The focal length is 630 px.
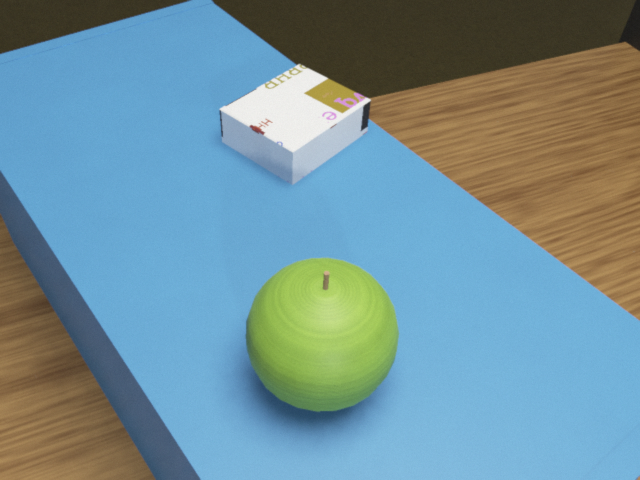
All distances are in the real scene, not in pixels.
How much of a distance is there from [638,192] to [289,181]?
1.618 feet

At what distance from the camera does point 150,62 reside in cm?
52.8

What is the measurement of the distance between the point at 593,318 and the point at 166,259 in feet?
0.819

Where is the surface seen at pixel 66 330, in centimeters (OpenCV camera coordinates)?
(-22.6, 8.1, 56.3)

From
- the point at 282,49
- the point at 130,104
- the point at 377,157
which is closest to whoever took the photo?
the point at 377,157

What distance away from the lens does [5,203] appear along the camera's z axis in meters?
0.510

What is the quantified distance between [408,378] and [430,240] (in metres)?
0.103

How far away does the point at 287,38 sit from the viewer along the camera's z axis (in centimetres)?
242.5

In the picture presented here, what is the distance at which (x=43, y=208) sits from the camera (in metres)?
0.402

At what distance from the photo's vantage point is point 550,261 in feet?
1.275

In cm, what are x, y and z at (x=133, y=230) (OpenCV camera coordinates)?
(-11.6, -0.6, 39.2)

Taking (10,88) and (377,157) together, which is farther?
(10,88)

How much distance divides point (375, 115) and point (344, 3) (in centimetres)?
201.3

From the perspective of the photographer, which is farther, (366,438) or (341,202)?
(341,202)

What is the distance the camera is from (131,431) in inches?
18.43

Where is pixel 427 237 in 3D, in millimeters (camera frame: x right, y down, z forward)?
(68, -2, 399)

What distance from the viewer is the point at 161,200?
1.352 feet

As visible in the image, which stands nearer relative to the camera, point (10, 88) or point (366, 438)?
point (366, 438)

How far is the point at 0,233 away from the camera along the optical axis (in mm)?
644

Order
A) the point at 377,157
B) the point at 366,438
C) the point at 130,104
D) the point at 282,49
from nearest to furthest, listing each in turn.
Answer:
1. the point at 366,438
2. the point at 377,157
3. the point at 130,104
4. the point at 282,49

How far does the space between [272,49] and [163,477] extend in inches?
13.95

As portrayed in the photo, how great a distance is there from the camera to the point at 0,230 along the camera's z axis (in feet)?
2.121

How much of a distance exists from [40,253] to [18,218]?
1.71 inches
